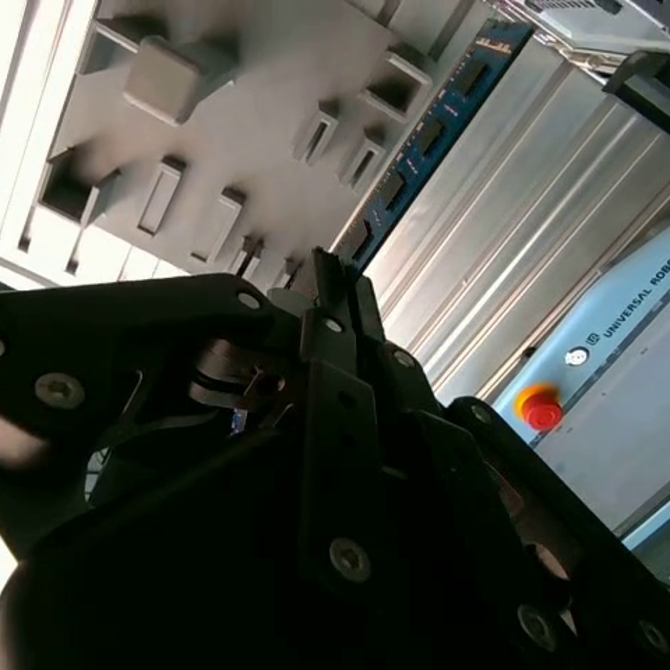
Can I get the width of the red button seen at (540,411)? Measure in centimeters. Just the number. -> 2.8
